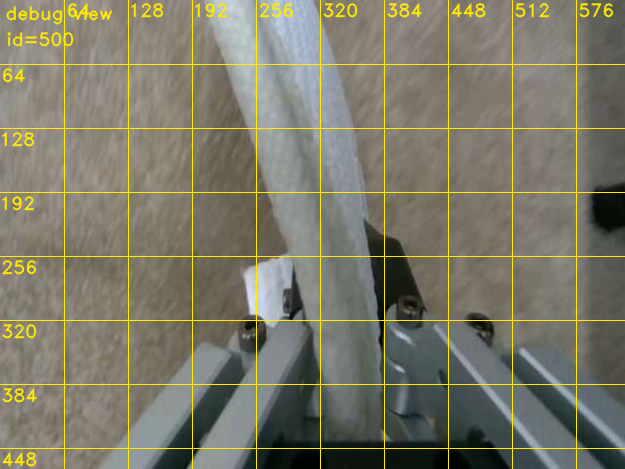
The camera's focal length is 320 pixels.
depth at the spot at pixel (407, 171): 197 millimeters
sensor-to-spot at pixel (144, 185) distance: 154 millimeters
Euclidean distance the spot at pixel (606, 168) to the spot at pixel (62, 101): 364 millimeters
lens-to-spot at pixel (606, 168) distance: 249 millimeters
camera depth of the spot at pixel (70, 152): 146 millimeters
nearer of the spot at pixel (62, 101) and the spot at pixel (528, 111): the spot at pixel (62, 101)
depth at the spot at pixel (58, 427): 135 millimeters
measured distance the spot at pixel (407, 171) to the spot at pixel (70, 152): 180 millimeters
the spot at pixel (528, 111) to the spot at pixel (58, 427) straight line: 313 millimeters
